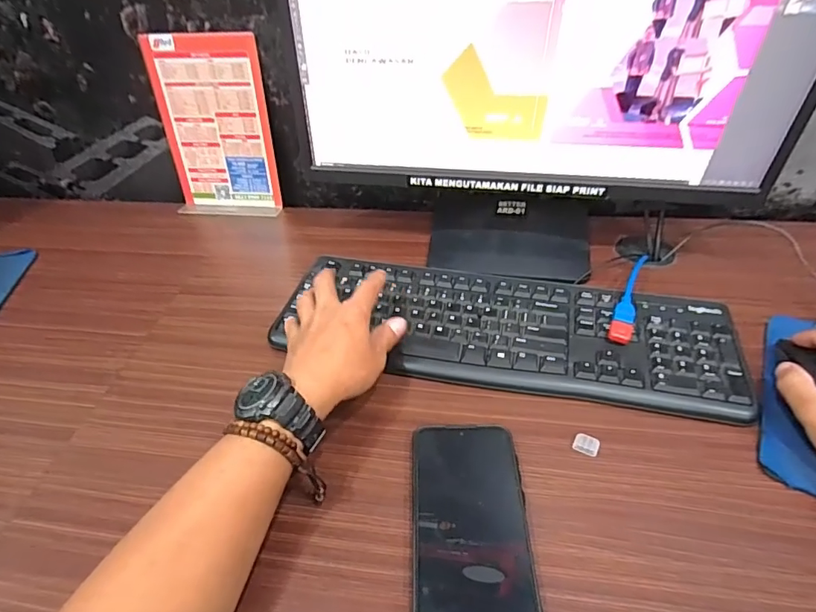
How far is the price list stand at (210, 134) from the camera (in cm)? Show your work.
Opposite edges: (195, 33), (225, 214)
Real span ≈ 24.8 cm
Span in the image = √((225 − 195)² + (214 − 33)²) = 183 px
Focal length ≈ 470 px
Depth = focal length × real span ÷ span in the image = 470 × 24.8 ÷ 183 = 63.7 cm
